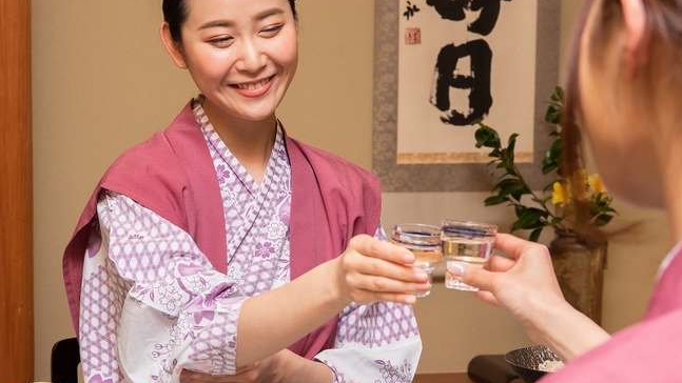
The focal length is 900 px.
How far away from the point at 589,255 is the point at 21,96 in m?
1.82

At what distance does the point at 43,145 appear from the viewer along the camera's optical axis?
285 centimetres

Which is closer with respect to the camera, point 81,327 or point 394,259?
point 394,259

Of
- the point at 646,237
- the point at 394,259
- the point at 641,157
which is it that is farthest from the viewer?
the point at 646,237

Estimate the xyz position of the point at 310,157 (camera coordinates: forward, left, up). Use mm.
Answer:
(1751, 59, 67)

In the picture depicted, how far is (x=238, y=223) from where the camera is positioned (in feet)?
5.32

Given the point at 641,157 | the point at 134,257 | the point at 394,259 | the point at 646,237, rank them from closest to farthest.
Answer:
the point at 641,157 < the point at 394,259 < the point at 134,257 < the point at 646,237

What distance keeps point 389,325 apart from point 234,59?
554mm

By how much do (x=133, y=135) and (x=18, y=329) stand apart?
2.59ft

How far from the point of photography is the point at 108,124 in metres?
2.89

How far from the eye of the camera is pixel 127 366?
1404 mm

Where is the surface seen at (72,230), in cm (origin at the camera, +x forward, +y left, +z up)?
(286, 86, -13)

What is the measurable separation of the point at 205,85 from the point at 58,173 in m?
1.45

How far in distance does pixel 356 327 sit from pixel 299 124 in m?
1.50

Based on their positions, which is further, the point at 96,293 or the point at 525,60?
the point at 525,60

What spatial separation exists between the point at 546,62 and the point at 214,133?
1.86m

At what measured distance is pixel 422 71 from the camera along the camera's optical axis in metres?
3.10

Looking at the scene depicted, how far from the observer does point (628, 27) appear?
22.6 inches

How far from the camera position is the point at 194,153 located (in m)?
1.59

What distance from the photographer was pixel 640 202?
684 mm

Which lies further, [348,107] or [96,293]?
[348,107]

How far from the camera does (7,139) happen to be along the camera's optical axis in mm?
2351

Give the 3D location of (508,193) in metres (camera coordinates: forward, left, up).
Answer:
(3.03, -0.56, -0.01)
